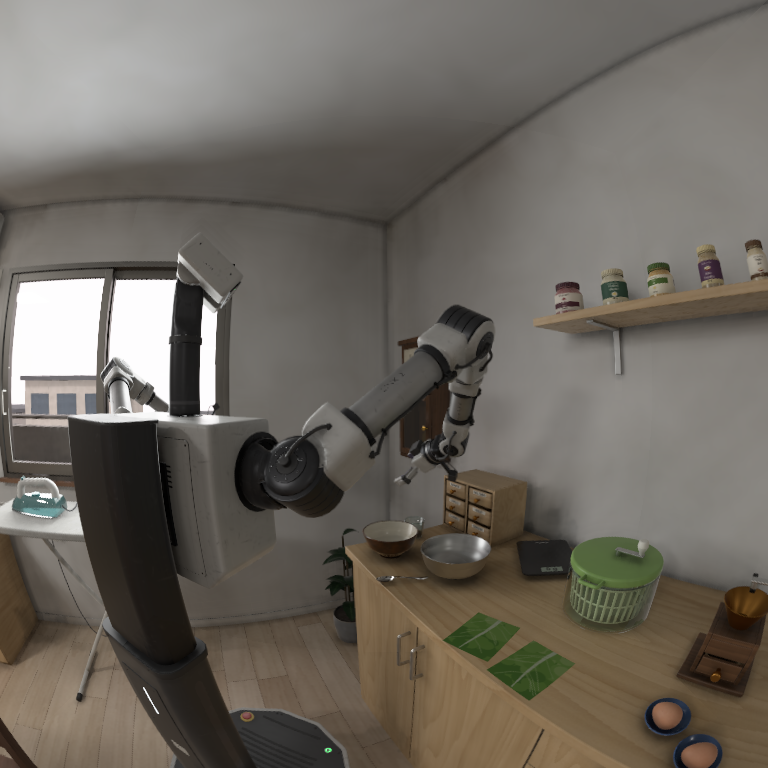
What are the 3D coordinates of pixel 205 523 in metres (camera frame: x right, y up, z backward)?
(-0.254, -0.199, -0.413)

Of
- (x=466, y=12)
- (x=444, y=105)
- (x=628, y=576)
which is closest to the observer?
(x=628, y=576)

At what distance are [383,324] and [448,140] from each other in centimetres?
109.9

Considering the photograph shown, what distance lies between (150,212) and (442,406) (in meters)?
1.812

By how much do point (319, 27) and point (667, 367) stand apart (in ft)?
4.405

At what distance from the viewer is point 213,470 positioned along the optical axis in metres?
0.413

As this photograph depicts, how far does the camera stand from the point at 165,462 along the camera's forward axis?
43.8cm

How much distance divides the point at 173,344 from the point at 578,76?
4.661ft

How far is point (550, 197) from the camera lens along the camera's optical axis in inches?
37.37

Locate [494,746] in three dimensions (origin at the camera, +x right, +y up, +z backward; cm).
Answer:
(22.4, -73.6, -38.3)

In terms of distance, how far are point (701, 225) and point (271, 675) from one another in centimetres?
230.0

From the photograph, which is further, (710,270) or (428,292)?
(428,292)

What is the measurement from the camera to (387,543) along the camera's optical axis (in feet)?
2.909

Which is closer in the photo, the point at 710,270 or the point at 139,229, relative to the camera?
the point at 710,270

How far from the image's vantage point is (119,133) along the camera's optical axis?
818 millimetres

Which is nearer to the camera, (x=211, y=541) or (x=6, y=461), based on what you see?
(x=211, y=541)

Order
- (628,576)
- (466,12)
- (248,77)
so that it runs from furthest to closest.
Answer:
(248,77) > (466,12) > (628,576)

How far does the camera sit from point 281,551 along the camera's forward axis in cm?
167.4

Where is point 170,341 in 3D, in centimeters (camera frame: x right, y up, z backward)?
(-37.8, 7.5, -52.0)

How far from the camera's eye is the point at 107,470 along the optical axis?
12.83 inches

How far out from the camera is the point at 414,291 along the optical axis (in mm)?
1742

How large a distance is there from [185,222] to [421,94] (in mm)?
1322

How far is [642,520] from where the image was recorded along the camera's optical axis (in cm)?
69.1
